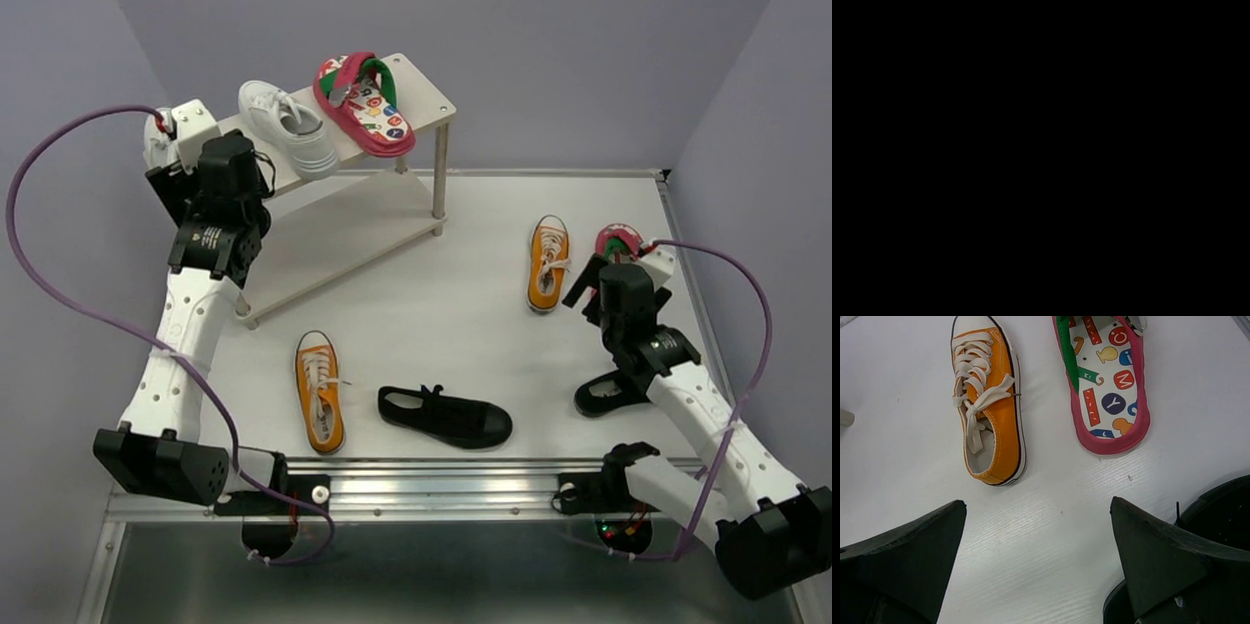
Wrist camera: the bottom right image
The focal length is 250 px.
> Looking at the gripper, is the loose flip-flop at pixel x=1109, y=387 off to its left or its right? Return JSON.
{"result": "right"}
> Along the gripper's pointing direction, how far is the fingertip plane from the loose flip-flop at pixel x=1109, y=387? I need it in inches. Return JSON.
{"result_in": 6.7}
